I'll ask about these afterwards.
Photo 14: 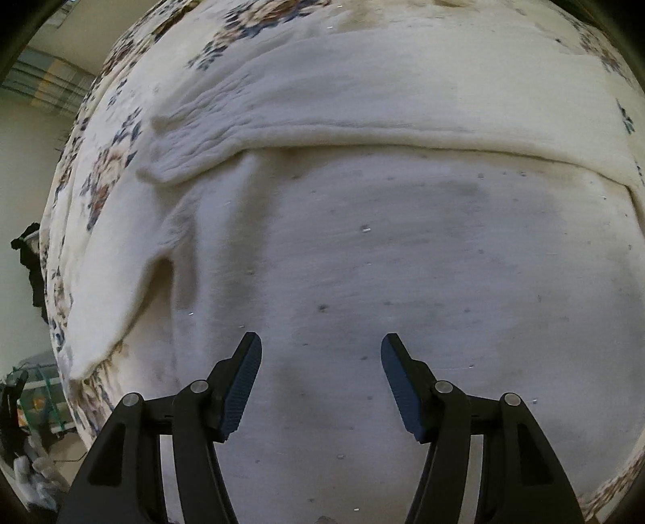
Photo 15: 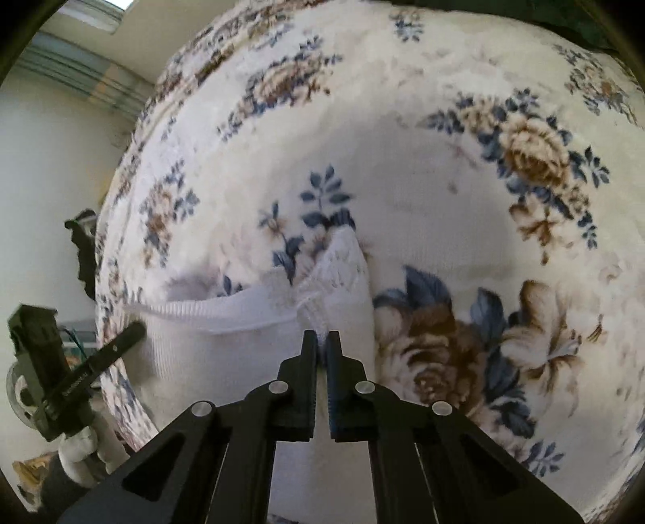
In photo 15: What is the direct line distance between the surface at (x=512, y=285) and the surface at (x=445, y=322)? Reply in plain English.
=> About 7.9 cm, straight-line.
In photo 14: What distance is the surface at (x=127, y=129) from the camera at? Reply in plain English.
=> Its depth is about 29.0 cm.
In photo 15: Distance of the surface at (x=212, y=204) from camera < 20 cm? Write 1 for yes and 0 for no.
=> 0
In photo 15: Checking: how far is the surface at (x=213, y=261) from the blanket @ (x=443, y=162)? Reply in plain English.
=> Looks like 32.2 cm.
